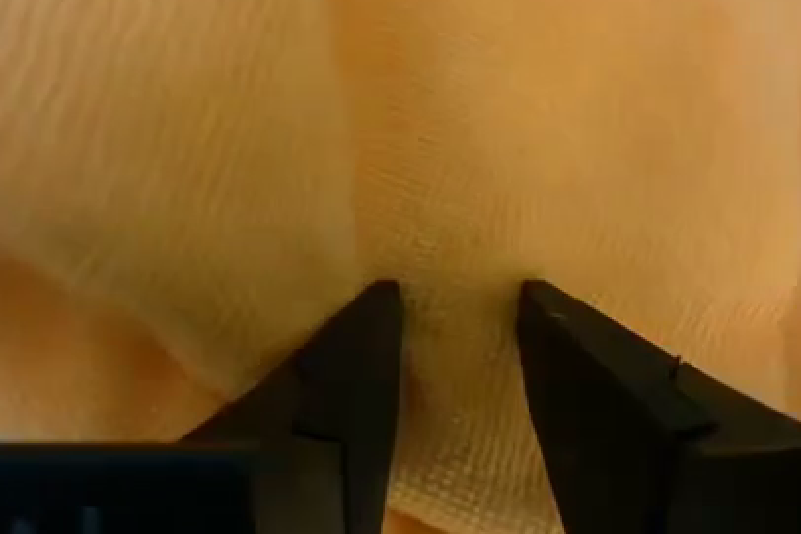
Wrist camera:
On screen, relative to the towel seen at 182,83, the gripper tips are lower.
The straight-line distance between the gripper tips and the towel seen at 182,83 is 5.9 centimeters.
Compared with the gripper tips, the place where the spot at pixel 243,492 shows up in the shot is lower.
